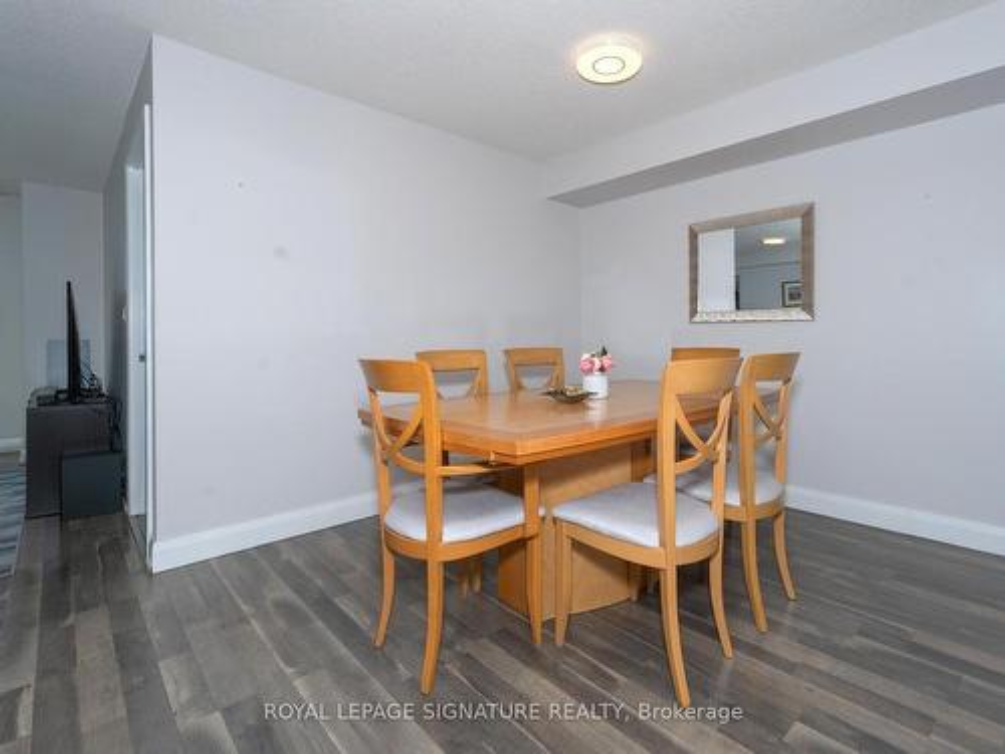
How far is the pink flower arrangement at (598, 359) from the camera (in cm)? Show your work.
Opposite edges: (579, 362), (613, 362)
True size: about 14.9 cm
Size in the image = 613 - 579 = 34 px
Focal length: about 530 px
Distance = focal length * true size / size in the image = 530 * 14.9 / 34 = 232.3 cm
